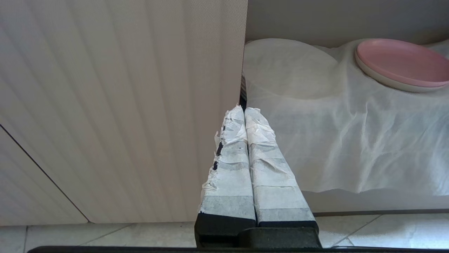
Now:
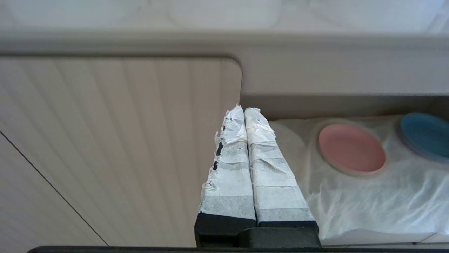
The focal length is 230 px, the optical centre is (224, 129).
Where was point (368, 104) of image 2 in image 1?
[414, 26]
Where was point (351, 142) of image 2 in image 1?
[400, 60]
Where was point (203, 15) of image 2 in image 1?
out of view
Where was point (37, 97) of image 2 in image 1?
out of view
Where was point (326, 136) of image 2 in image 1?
[365, 51]
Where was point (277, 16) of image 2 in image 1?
out of view
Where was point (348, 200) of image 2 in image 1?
[404, 128]
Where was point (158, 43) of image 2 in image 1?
out of view
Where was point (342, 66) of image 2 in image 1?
out of view
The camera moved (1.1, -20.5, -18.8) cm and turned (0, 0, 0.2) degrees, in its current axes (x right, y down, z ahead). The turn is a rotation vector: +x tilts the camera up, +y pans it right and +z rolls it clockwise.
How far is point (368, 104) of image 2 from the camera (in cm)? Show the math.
Match in image 1: (414, 26)
Lens distortion: small
Without the rotation = (414, 26) rotated by (0, 0, -0.2) degrees = (414, 25)
Disparity in y = 25 - 104 = -79 px
Pixels from centre = 25 - 129 = -104 px
Depth = (focal length * move down - pixels from centre * move ahead) / disparity = (230 * (-20.5) - (-104) * (-18.8)) / (-79) = (-4715 - 1955.2) / (-79) = -6670.2 / (-79) = 84.4 cm
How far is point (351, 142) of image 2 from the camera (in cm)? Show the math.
Match in image 1: (400, 60)
Lens distortion: small
Without the rotation = (400, 60) rotated by (0, 0, -0.2) degrees = (400, 59)
Disparity in y = 59 - 142 = -83 px
Pixels from centre = 59 - 129 = -70 px
Depth = (focal length * move down - pixels from centre * move ahead) / disparity = (230 * (-20.5) - (-70) * (-18.8)) / (-83) = (-4715 - 1316) / (-83) = -6031 / (-83) = 72.7 cm
